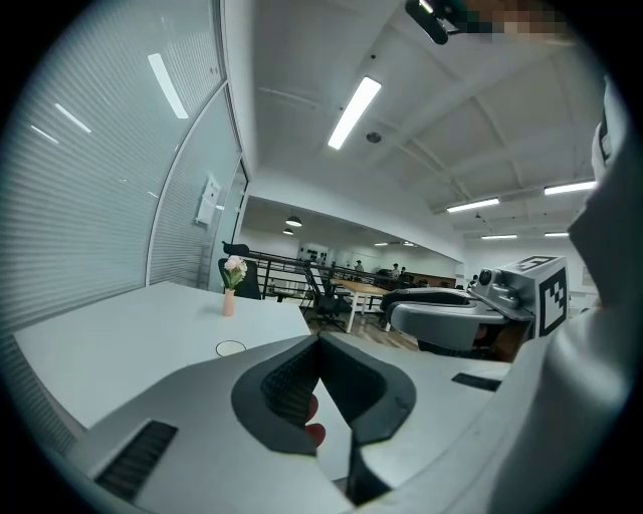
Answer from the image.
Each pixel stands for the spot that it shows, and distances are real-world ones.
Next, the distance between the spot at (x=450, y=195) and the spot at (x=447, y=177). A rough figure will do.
0.9 m
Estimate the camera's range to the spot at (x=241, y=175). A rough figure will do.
2.3 m
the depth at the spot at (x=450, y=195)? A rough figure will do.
3.6 m
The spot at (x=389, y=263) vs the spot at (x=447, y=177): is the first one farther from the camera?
Yes
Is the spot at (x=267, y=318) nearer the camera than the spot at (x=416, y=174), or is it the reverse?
The spot at (x=267, y=318)
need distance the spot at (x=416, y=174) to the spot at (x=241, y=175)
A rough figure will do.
4.1 m
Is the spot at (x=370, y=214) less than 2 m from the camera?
No
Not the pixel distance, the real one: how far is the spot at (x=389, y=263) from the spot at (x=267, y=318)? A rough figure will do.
5.6 m
